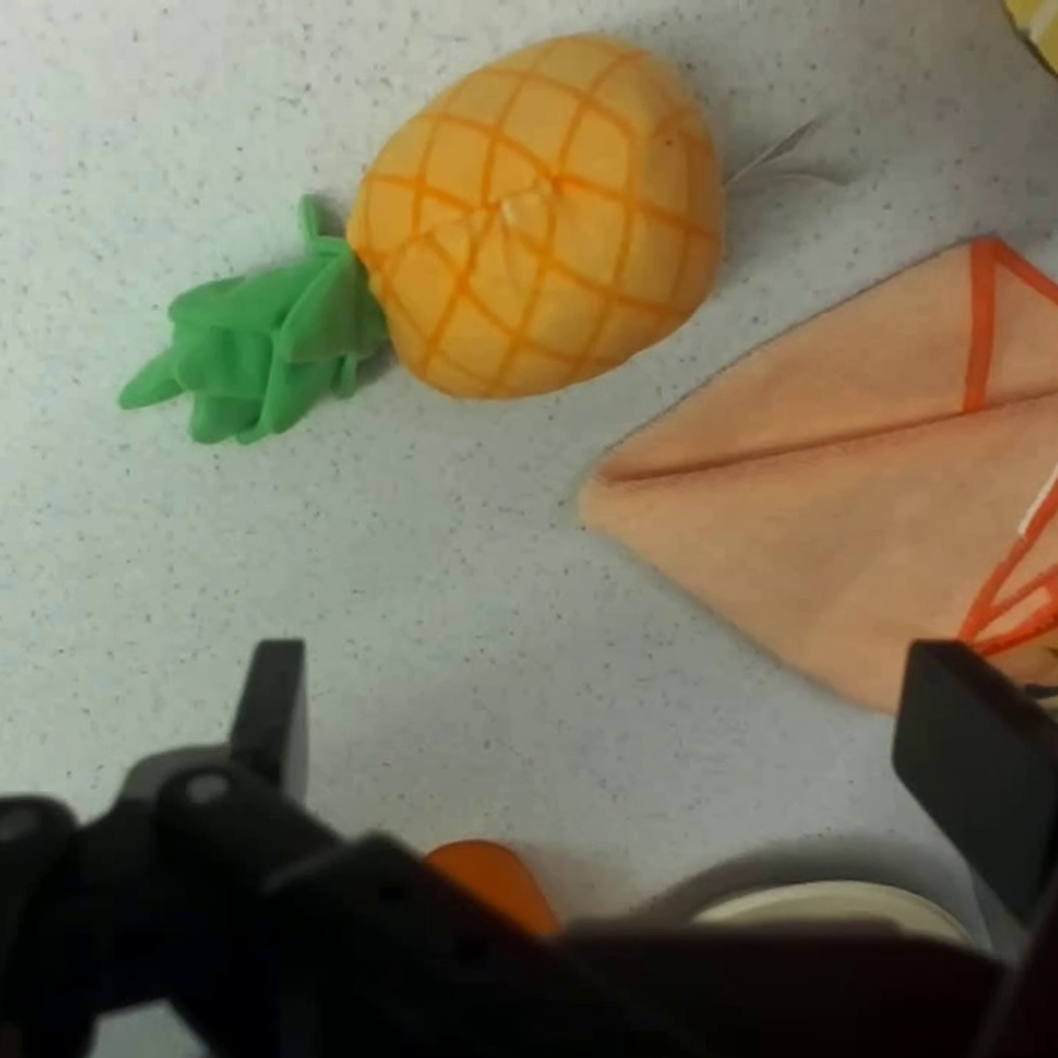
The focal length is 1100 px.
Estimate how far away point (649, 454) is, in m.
0.36
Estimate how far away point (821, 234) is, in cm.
34.2
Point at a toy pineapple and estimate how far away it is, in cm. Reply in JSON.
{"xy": [528, 252], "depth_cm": 27.0}
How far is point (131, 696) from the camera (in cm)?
39.9
